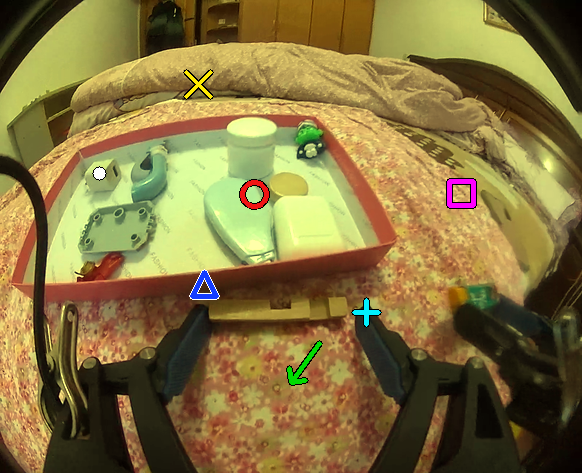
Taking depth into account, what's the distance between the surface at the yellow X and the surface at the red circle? 0.608 metres
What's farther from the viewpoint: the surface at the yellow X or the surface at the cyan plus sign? the surface at the yellow X
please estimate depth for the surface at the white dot 0.141 metres
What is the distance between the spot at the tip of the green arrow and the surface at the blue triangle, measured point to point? 0.070 metres
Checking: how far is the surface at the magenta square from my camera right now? 0.227 metres
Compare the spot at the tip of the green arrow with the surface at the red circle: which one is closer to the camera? the spot at the tip of the green arrow
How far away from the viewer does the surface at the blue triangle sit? 0.110 metres
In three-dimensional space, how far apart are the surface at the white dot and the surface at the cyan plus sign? 0.233 metres
